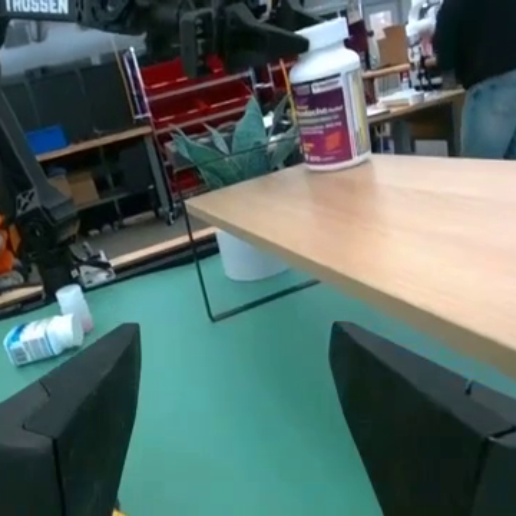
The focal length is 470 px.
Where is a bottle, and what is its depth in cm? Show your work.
Pixel: (326, 76)
Opposite edges: (294, 100), (363, 90)
Apparent span = sqrt((363 - 294)^2 + (100 - 90)^2) = 70 px
True span: about 6.1 cm
Depth = focal length * true span / apparent span = 470 * 6.1 / 70 = 41.0 cm
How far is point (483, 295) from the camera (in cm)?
18.7
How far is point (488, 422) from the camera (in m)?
0.06
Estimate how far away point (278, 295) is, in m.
0.56
